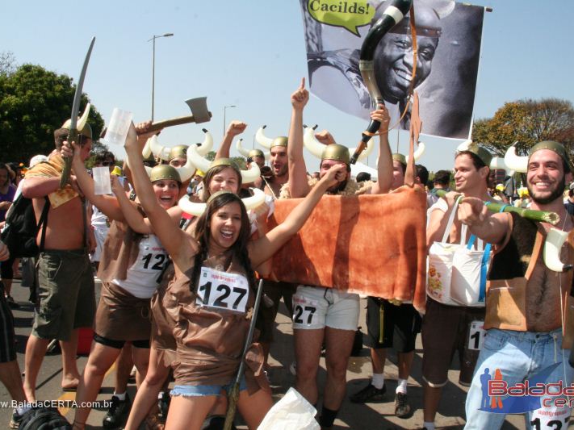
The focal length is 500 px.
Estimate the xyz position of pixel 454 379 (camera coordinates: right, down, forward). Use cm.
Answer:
(168, 166, 501)

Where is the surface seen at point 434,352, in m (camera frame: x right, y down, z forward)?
(1.04, 0.97, 3.52)

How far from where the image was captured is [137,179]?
2870 mm

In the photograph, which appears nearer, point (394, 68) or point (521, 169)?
point (521, 169)

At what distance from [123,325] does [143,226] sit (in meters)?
0.73

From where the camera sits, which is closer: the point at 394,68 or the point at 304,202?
the point at 304,202

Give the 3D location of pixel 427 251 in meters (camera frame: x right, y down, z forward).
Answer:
(0.91, 0.24, 3.23)

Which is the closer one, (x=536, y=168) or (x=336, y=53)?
(x=536, y=168)

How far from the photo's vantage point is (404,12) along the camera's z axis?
10.2 ft

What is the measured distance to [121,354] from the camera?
154 inches

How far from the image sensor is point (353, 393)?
4589mm

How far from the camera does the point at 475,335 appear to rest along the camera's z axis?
3432mm

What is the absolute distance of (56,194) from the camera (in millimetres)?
3972

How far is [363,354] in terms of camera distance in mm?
5701

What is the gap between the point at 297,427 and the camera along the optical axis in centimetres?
253

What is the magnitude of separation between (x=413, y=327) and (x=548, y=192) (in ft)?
6.79

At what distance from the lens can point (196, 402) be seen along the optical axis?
2.63 meters

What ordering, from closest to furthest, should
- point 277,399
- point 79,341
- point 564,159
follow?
point 564,159 < point 277,399 < point 79,341

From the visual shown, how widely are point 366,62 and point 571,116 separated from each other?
45687 mm

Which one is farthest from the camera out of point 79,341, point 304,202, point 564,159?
point 79,341

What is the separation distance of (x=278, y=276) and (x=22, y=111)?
32464 mm

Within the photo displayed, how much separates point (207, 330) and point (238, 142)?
373 cm

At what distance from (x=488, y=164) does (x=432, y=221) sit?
526 millimetres
